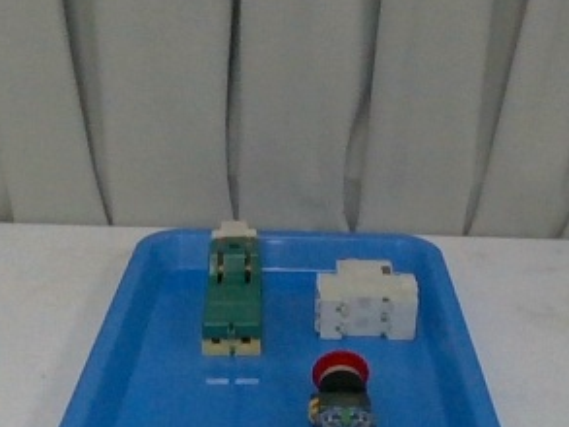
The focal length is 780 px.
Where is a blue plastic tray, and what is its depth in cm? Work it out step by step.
Position in the image: (169, 426)
Endpoints: (86, 364), (480, 374)
Size in pixels = √((480 - 86)² + (374 - 364)²) = 394 px
Actual size ≈ 26.2 cm
Depth = focal length × actual size / size in pixels = 780 × 26.2 / 394 = 51.9 cm
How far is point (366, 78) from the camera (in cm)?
66.7
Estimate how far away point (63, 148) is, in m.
0.699
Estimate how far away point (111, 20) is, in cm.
63.1
